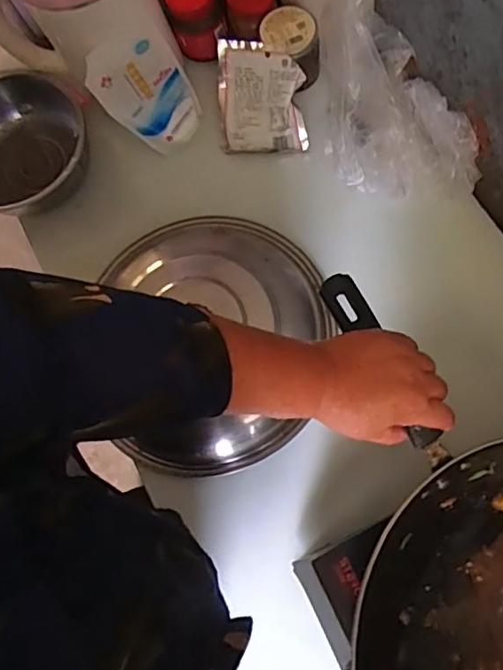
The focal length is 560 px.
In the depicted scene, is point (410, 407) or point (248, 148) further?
point (248, 148)

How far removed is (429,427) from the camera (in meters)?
0.465

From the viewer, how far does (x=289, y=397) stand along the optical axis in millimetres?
446

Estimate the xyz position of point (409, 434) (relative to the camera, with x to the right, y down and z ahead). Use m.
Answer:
(0.140, 0.085, 0.481)

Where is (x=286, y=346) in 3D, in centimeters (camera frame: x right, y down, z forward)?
(3.1, 0.8, 44.8)

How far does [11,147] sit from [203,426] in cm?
64.0

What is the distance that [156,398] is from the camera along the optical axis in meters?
0.403

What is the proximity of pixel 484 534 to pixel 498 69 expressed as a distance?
1.652ft

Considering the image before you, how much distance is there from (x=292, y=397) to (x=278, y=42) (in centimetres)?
61.2

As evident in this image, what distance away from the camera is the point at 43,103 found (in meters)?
0.943

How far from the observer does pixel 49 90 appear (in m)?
0.923

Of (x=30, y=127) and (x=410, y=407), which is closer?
(x=410, y=407)

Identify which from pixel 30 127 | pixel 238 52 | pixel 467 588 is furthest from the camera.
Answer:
pixel 30 127

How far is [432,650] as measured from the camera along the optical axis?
523mm

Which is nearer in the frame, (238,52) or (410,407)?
(410,407)

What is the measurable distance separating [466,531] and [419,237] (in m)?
0.423

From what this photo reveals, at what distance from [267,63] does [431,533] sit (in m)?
0.671

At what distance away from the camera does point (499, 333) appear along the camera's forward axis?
791mm

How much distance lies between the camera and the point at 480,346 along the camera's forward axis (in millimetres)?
786

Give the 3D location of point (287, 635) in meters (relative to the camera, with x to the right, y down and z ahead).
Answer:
(0.051, 0.369, 0.718)

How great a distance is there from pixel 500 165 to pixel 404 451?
387 mm

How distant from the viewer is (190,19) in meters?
0.846

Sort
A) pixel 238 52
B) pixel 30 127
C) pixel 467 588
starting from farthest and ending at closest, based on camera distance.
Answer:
pixel 30 127 > pixel 238 52 > pixel 467 588
